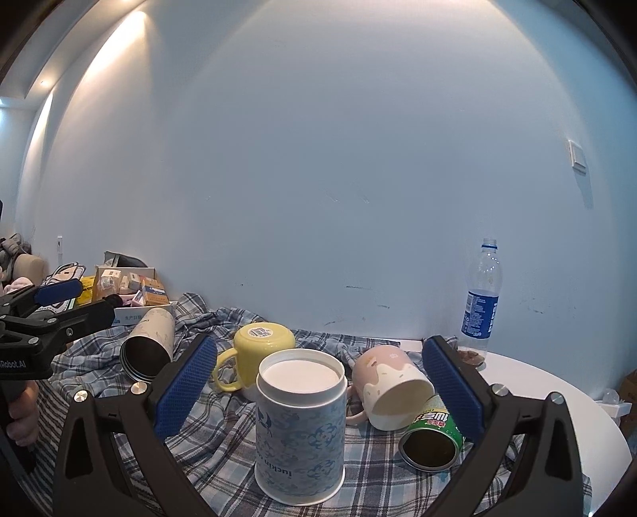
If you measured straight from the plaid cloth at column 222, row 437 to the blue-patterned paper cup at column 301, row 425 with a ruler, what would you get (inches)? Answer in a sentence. The distance separating the plaid cloth at column 222, row 437 and the blue-patterned paper cup at column 301, row 425 is roughly 5.7 in.
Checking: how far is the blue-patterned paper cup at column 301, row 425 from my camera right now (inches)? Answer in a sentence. From the look of it, the blue-patterned paper cup at column 301, row 425 is 5.1 in from the camera.
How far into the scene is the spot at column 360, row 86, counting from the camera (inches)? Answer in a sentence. Looking through the camera, the spot at column 360, row 86 is about 17.5 in away.
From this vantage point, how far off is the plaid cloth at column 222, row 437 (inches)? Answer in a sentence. The camera sees the plaid cloth at column 222, row 437 at a depth of 7.9 in.
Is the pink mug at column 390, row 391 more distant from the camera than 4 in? yes
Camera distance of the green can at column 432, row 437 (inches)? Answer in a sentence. In camera coordinates, the green can at column 432, row 437 has a depth of 6.8 in.
